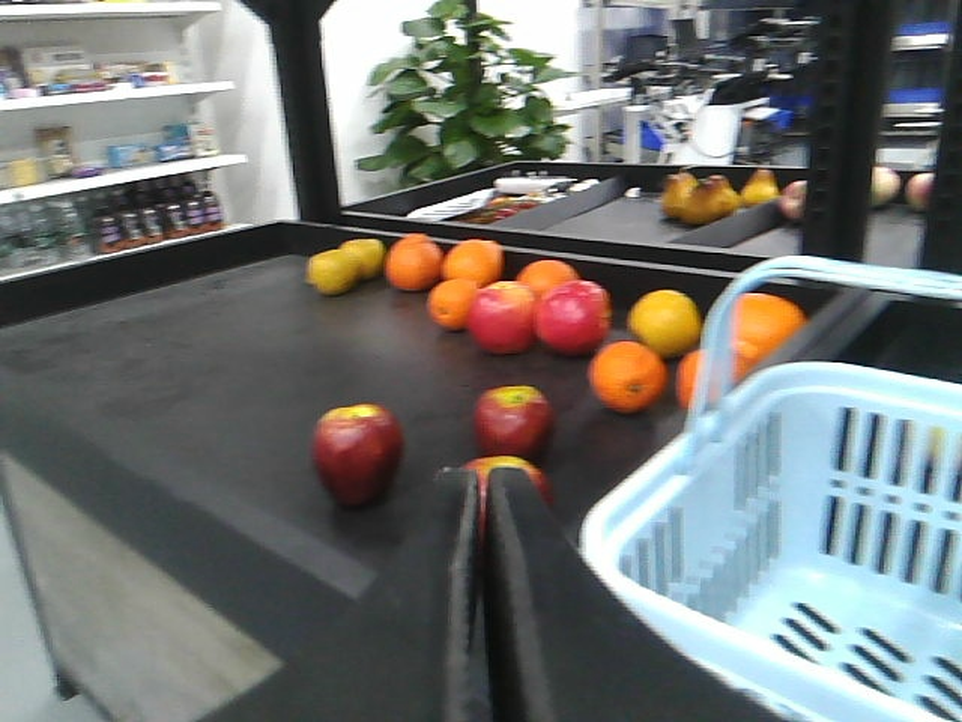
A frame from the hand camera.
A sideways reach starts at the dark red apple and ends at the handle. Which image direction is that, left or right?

right

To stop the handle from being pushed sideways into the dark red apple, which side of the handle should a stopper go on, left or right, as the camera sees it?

left

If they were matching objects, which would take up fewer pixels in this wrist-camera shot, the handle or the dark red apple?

the dark red apple

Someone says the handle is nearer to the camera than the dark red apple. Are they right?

yes

